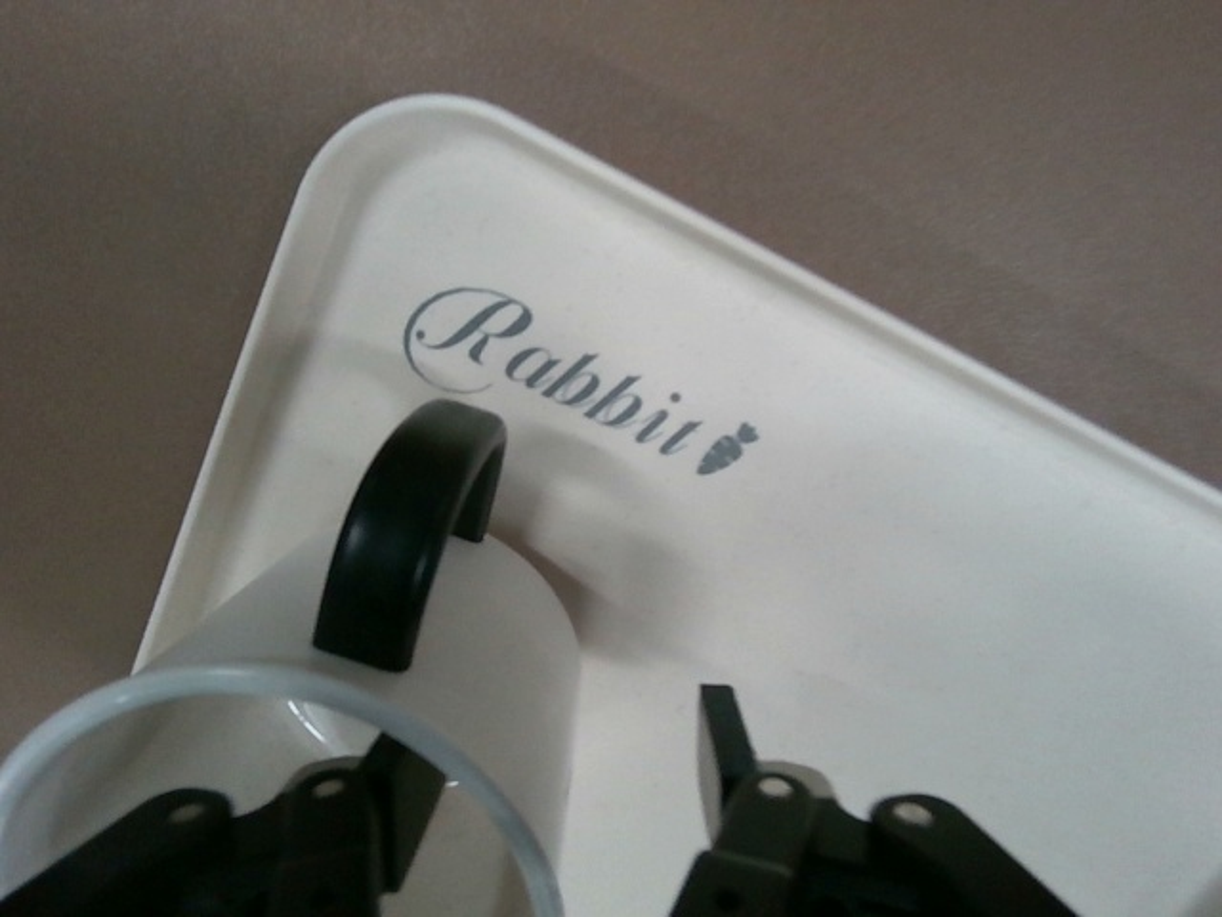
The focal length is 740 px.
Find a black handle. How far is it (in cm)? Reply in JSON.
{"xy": [426, 488], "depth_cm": 11.5}
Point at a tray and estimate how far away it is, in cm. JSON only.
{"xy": [948, 591], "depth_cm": 18.7}
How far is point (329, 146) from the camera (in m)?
0.155
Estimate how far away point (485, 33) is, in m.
0.161
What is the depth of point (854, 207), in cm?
16.7
